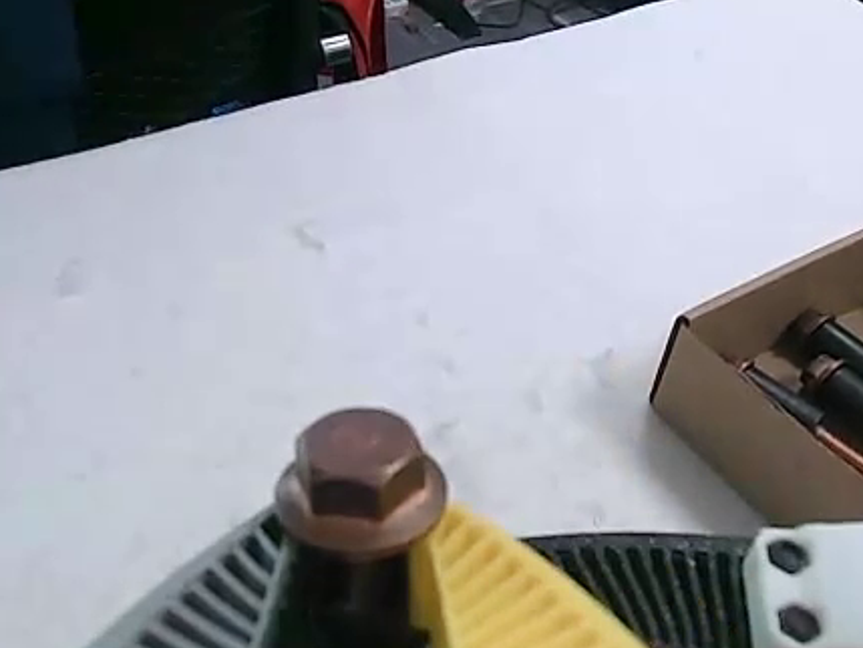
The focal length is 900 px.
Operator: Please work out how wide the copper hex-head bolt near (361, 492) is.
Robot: 0.019 m
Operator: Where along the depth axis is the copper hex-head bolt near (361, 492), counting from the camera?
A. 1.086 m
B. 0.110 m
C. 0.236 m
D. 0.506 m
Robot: B.
